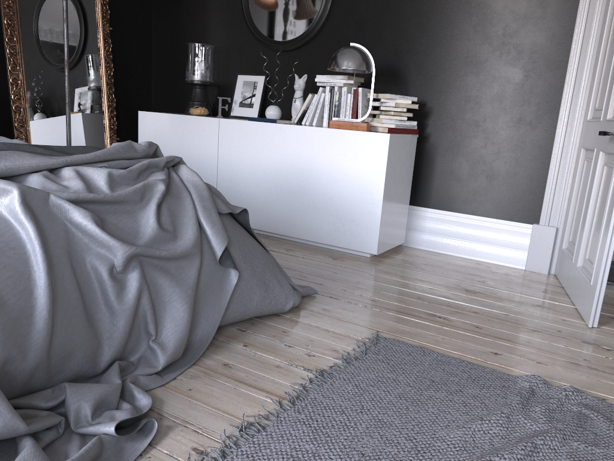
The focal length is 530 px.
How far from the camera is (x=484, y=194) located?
12.9 feet

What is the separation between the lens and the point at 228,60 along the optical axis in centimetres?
493

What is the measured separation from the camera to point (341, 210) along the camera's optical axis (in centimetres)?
384

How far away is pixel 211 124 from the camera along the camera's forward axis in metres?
4.32

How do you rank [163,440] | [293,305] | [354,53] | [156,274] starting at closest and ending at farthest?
[163,440] < [156,274] < [293,305] < [354,53]

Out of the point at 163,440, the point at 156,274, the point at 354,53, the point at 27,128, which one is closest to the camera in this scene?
the point at 163,440

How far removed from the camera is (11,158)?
205 cm

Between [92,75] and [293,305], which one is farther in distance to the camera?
[92,75]

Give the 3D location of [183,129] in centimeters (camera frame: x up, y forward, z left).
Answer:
(94, 448, 104)

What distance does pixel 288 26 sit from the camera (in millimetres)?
4514

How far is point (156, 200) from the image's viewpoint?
6.92 feet

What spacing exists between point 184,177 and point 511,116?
2490 mm

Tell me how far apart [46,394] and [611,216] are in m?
2.59

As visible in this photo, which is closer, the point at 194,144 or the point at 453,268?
the point at 453,268

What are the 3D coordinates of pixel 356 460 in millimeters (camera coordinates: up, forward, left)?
(-636, 1546, -144)

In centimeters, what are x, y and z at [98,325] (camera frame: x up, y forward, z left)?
(-29, 184, 72)

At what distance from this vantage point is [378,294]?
3.05m

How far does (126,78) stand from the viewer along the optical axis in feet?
17.0

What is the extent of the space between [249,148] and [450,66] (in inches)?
63.9

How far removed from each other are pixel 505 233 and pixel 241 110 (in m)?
2.51

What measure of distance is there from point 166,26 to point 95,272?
410 centimetres

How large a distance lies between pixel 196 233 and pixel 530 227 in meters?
2.61

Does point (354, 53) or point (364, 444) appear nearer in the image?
point (364, 444)
